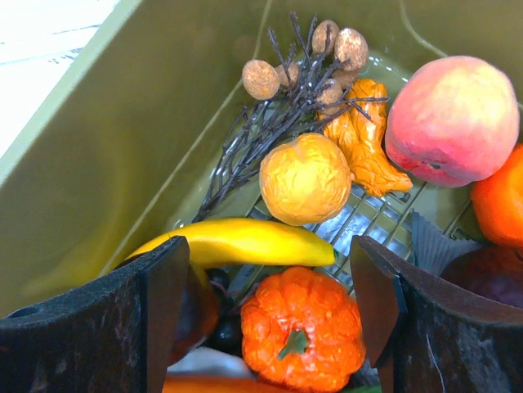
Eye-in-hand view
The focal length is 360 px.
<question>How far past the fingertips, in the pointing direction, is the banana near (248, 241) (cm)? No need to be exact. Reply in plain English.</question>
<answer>That'd be 4 cm.</answer>
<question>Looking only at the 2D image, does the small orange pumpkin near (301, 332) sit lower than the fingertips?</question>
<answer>Yes.</answer>
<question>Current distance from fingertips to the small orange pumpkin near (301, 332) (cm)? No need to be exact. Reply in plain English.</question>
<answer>I estimate 8 cm.</answer>
